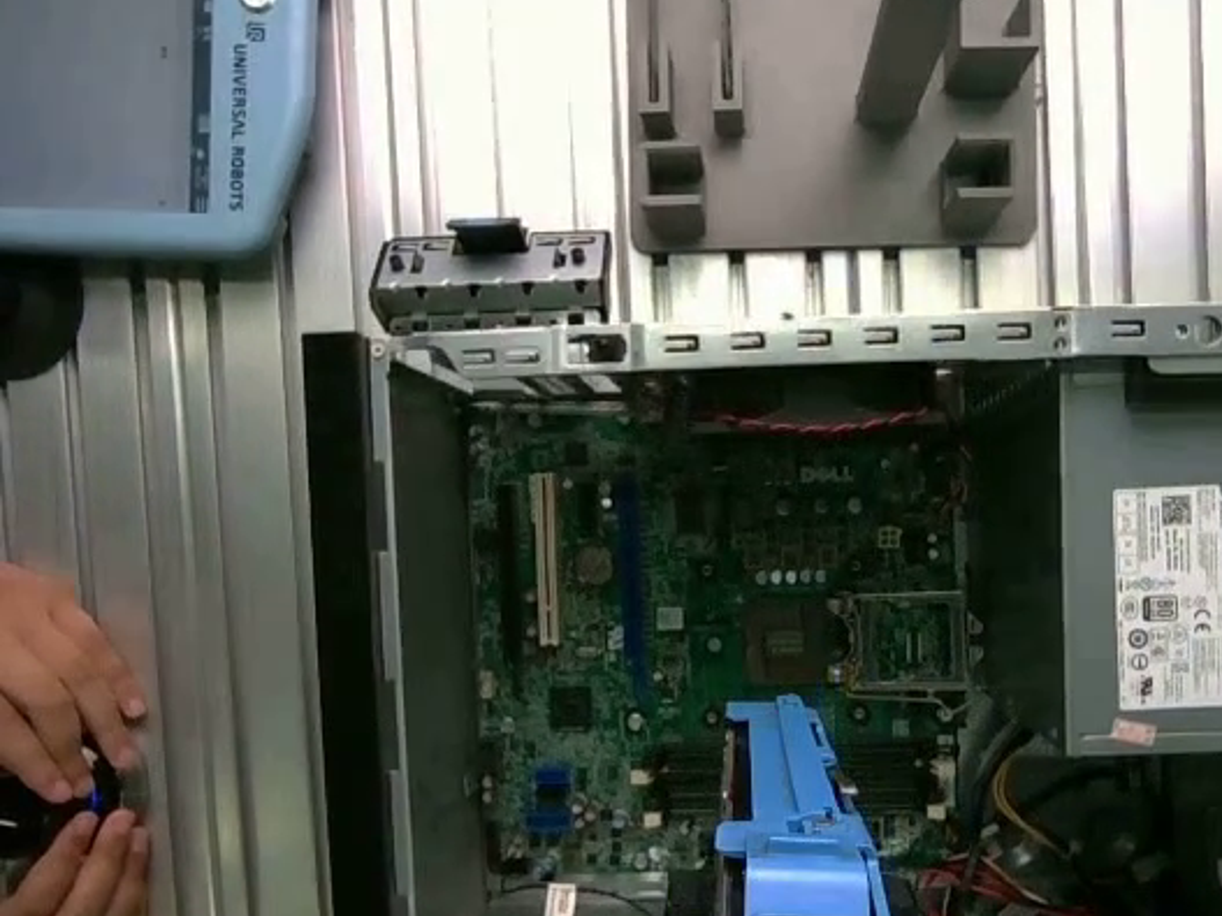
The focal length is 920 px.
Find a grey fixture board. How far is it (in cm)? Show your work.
Position in the image: (822, 119)
Edge pixels: (629, 121), (1035, 121)
Span in pixels = 1035 - 629 = 406 px
Actual span ≈ 20.6 cm
Depth = focal length · actual span / span in pixels = 920 · 20.6 / 406 = 46.7 cm
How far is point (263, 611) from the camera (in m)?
0.489
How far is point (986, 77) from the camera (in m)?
0.447
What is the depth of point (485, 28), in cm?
47.4
